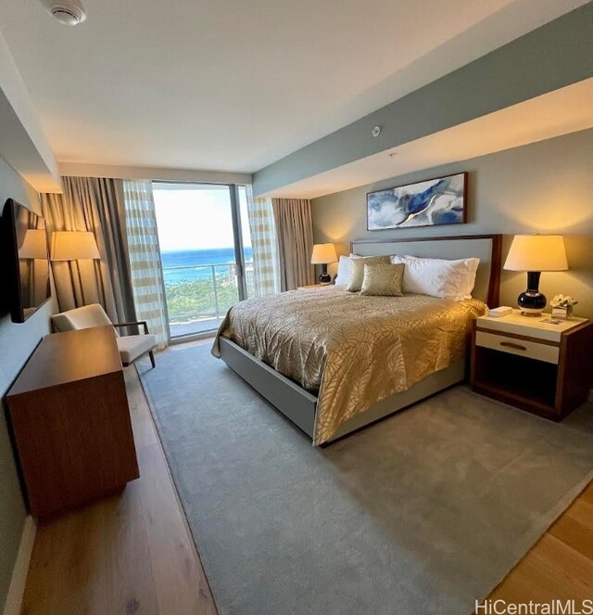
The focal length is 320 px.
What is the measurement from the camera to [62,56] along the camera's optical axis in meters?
1.78

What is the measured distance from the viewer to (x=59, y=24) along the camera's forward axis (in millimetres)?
1537

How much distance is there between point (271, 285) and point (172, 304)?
169cm

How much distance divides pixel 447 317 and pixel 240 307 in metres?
2.03

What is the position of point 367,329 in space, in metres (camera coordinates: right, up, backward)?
(0.51, -0.16, -2.29)

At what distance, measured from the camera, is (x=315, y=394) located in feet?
7.23

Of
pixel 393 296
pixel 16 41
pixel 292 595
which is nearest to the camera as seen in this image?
pixel 292 595

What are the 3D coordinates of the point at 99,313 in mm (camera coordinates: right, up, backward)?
(-2232, -74, -3637)

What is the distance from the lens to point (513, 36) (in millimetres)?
1796

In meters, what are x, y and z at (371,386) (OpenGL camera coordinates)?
(0.53, -0.55, -2.26)

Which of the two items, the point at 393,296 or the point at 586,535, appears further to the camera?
the point at 393,296

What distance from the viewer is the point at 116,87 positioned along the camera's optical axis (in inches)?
84.4

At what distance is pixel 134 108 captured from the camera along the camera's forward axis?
247 cm

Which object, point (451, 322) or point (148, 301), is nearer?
point (451, 322)

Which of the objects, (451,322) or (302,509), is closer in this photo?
(302,509)

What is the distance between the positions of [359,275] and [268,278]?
6.37 feet

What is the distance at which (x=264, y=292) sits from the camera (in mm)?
5336

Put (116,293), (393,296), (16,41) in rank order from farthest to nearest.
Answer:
(116,293), (393,296), (16,41)

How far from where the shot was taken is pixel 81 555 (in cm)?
150

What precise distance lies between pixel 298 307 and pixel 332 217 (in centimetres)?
261

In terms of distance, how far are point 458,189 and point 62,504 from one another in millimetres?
3954

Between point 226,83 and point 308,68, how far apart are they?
56 centimetres

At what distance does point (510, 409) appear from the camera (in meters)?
2.52
